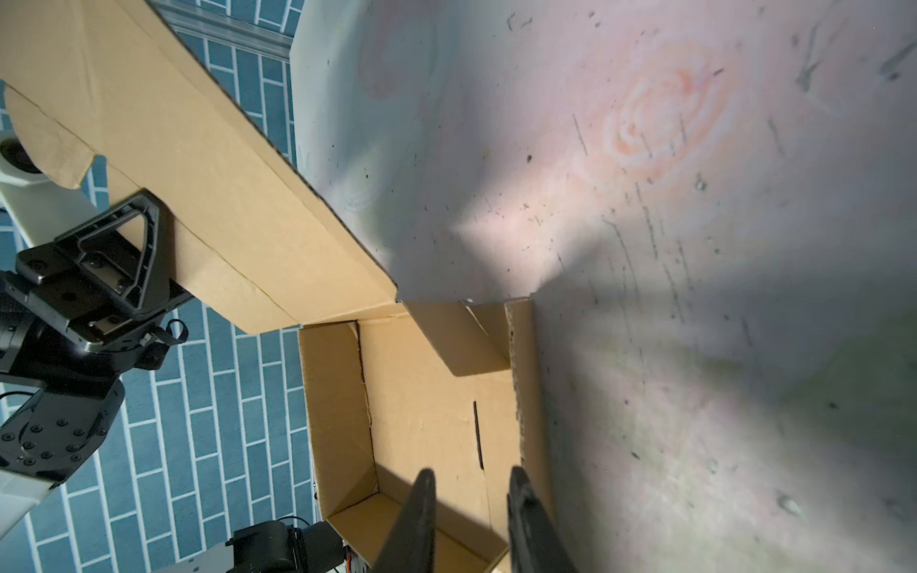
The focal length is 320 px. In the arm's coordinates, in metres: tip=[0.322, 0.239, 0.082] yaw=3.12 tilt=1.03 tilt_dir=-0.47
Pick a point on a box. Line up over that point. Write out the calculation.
Box: at (421, 376)
Going straight down, the gripper lands at: (603, 422)
Offset right in the picture ≈ -0.129 m
Offset up in the picture ≈ -0.013 m (as if seen from straight overhead; perspective puts the point's pixel above the landing spot)
Picture right, in the arm's axes = (cos(yaw), sin(yaw)) = (cos(3.12), sin(3.12)) = (-1.000, 0.022)
Picture up, in the arm's axes = (-sin(yaw), cos(yaw)) = (-0.022, -1.000)
Move = offset right × picture right + offset up × picture up = -0.129 × (-1.000, 0.022) + (-0.013) × (-0.022, -1.000) = (0.129, 0.010) m
Target = tip + move = (0.322, 0.239) + (0.129, 0.010) = (0.451, 0.249) m
Length of the move = √(0.129² + 0.010²) = 0.129 m
Already lined up (within 0.02 m)? 0.129 ≥ 0.02, so no
